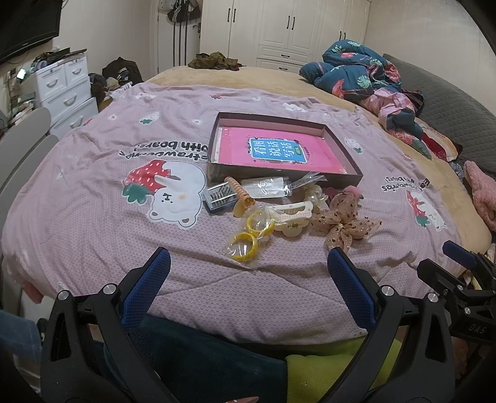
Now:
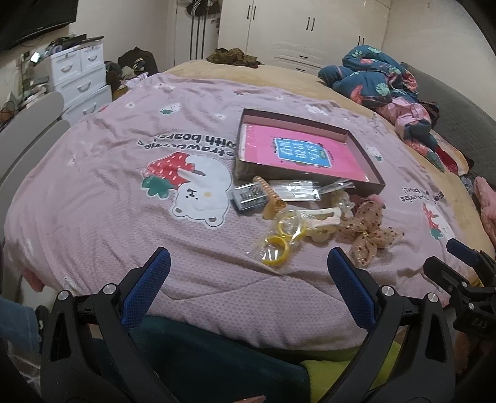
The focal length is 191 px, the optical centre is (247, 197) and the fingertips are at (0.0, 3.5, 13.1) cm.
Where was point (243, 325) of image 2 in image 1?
[217, 319]
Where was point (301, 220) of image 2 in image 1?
[269, 216]
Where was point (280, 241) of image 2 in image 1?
[248, 237]
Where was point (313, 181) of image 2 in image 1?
[284, 177]
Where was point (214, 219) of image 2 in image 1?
[187, 220]
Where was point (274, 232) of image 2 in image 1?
[243, 229]
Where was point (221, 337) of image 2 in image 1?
[198, 331]
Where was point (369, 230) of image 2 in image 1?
[343, 221]
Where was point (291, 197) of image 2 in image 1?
[261, 194]
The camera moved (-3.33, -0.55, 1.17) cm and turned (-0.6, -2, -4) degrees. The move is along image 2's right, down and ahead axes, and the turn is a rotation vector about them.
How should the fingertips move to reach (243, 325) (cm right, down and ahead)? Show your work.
In image 1: (217, 319)
Lens distortion: too large to triangulate
Estimated depth ≈ 17.4 cm
Right of the camera ≈ -0.5 cm
Down from the camera ≈ 13.9 cm
From the fingertips = (right, down, depth) - fingertips = (-0.5, 13.9, 17.4) - (0.0, 3.5, 13.1) = (-0.5, 10.4, 4.3) cm
Between the fingers? no
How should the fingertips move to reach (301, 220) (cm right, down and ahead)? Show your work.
In image 1: (269, 216)
Lens distortion: small
Without the rotation = (269, 216) rotated by (0.6, 2, 4) degrees = (274, 216)
Disparity in x = 274 - 301 = -27 px
Pixels from centre = 274 - 247 = 27 px
Depth = (focal length * move right - pixels from centre * move ahead) / disparity = (191 * (-3.33) - 27 * 1.17) / (-27) = (-636.03 - 31.59) / (-27) = -667.62 / (-27) = 24.7 cm
Right of the camera ≈ 7.2 cm
Down from the camera ≈ 3.1 cm
From the fingertips = (right, down, depth) - fingertips = (7.2, 3.1, 24.7) - (0.0, 3.5, 13.1) = (7.2, -0.4, 11.6) cm
Between the fingers? no
